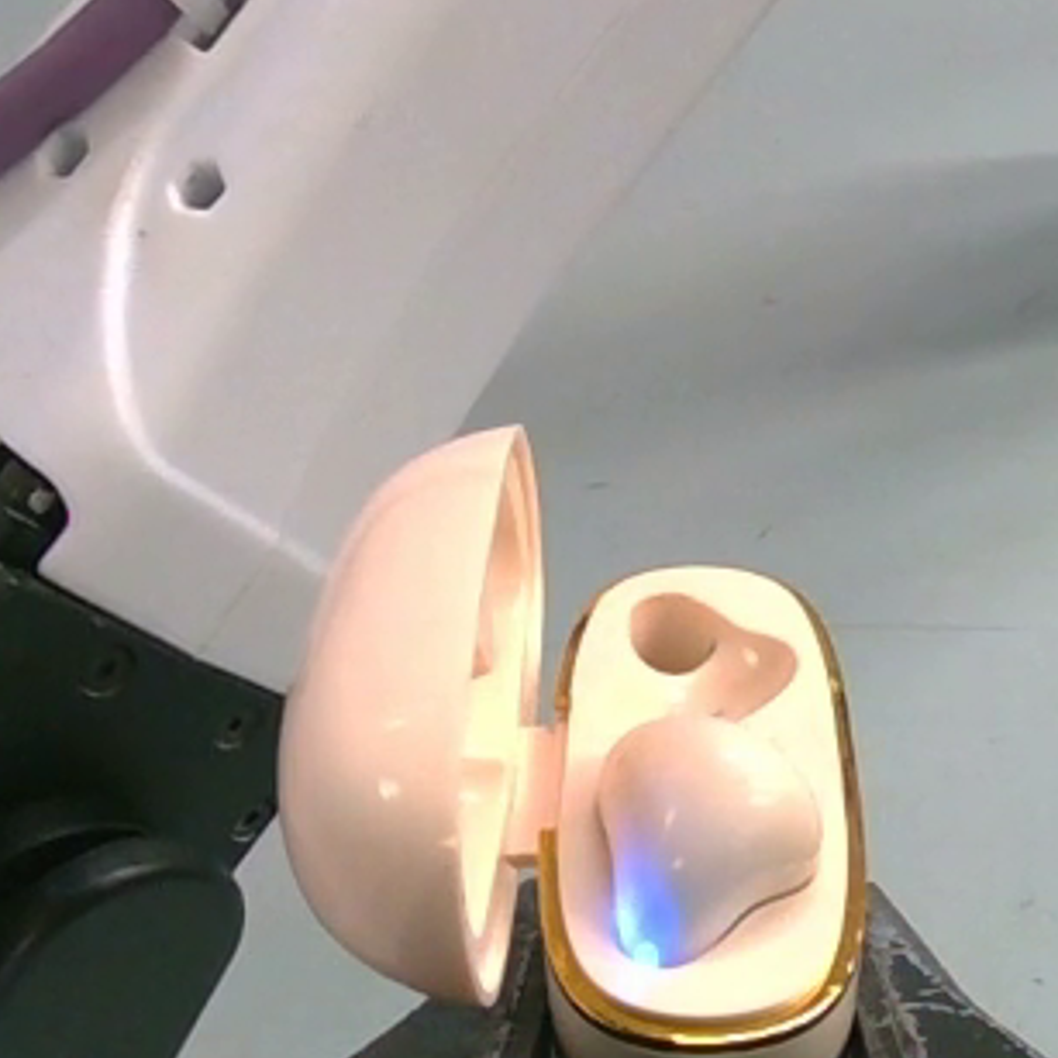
Along the camera's viewing axis, the cream earbud at (704,797) is 99 mm out.
The width of the cream earbud at (704,797) is 15 mm.
The cream charging case at (442,790) lies at a distance from the cream earbud at (704,797) of about 18 mm.
